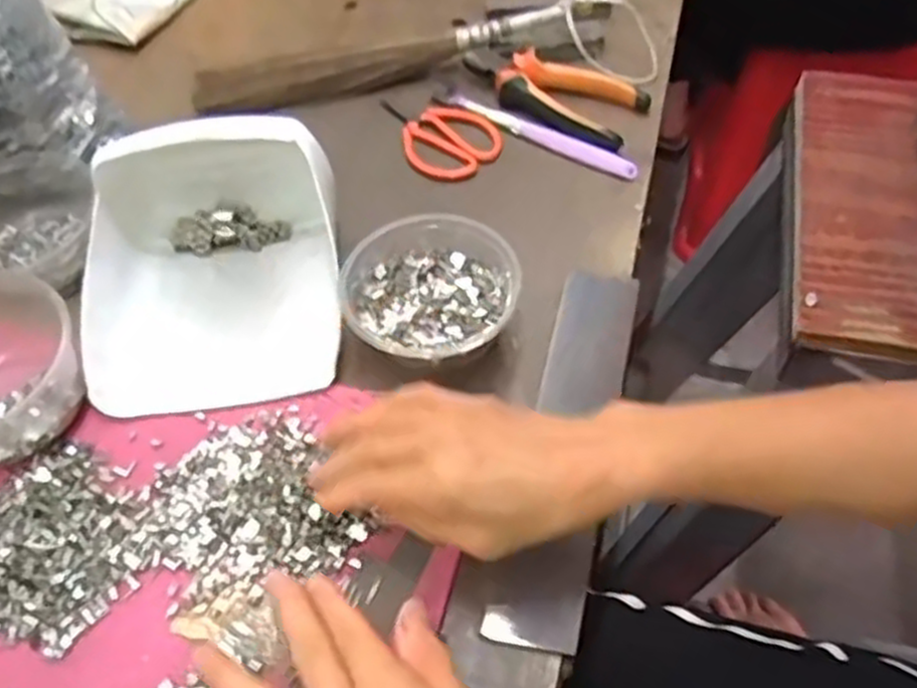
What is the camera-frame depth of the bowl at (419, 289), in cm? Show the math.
Edge pixels: (338, 285), (521, 285)
Physical span across the line of sight: about 11.3 cm
Apparent span = 521 - 338 = 183 px
Focal length: about 780 px
Depth = focal length * physical span / apparent span = 780 * 11.3 / 183 = 48.2 cm
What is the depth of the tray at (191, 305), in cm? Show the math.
Edge pixels: (214, 116), (214, 409)
Physical span across the line of sight: about 18.1 cm
Apparent span = 409 - 116 = 293 px
Depth = focal length * physical span / apparent span = 780 * 18.1 / 293 = 48.2 cm
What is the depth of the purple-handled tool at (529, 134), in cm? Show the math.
Edge pixels: (441, 96), (638, 174)
Physical span across the line of sight: about 16.4 cm
Apparent span = sqrt((638 - 441)^2 + (174 - 96)^2) = 212 px
Depth = focal length * physical span / apparent span = 780 * 16.4 / 212 = 60.3 cm
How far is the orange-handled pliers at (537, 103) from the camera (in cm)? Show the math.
Edge pixels: (464, 58), (651, 101)
Physical span across the line of sight: about 15.2 cm
Apparent span = sqrt((651 - 464)^2 + (101 - 58)^2) = 192 px
Depth = focal length * physical span / apparent span = 780 * 15.2 / 192 = 61.8 cm
